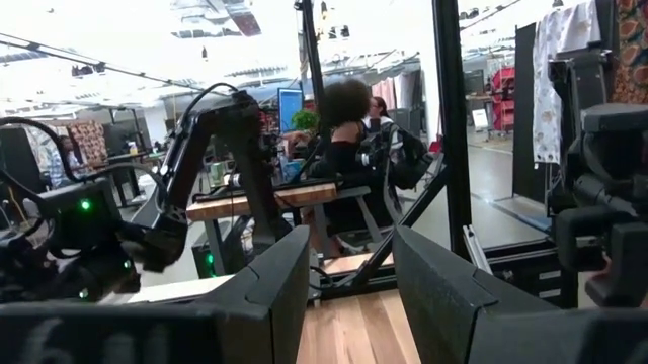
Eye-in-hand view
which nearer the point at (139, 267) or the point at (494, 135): The point at (139, 267).
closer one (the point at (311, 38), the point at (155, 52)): The point at (311, 38).
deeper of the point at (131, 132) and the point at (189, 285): The point at (131, 132).
